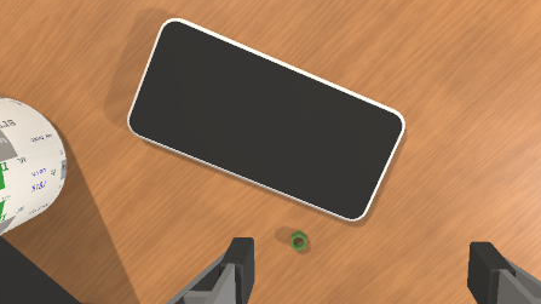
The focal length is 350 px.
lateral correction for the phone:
Left
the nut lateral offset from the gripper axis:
Left: 2.8 centimetres
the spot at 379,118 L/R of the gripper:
Right
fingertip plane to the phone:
9.6 centimetres
